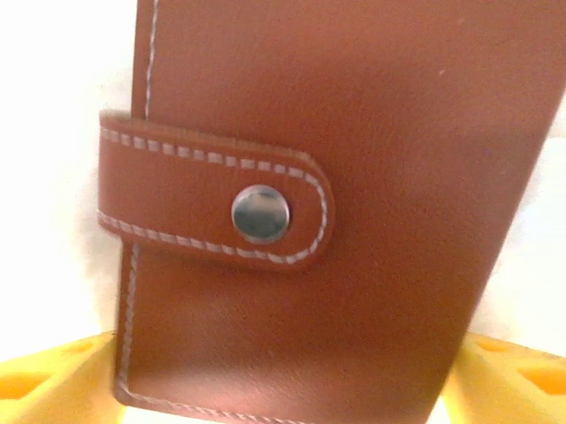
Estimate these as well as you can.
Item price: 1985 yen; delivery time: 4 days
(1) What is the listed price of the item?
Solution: The listed price is 1985 yen.
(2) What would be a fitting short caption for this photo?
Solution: Brown leather-look case with snap strap
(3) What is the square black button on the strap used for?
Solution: The button on the strap is actually round and silver, and it looks like a snap fastener.
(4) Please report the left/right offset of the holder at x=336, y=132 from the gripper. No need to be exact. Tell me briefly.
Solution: Taken left-right from the claw, the holder at x=336, y=132 is located 1 centimetre to the right.
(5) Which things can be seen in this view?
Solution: Brown stitched case, yellow gripper fingers, pale surface
